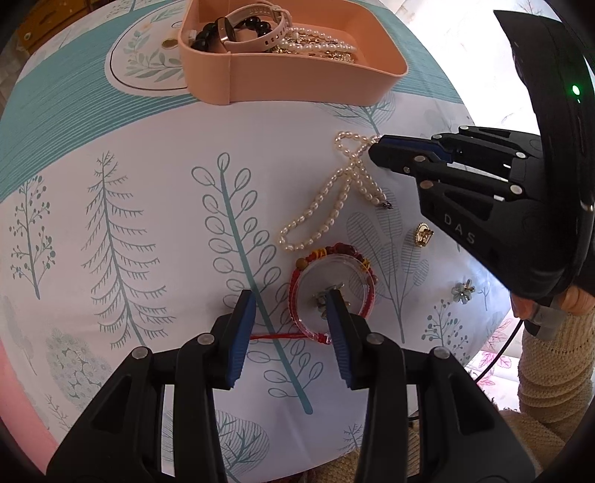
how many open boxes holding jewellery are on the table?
one

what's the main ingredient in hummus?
chickpeas

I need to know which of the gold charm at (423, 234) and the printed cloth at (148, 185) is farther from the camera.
the gold charm

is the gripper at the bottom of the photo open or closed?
open

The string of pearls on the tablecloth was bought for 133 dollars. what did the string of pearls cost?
133 dollars

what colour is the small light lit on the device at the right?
green

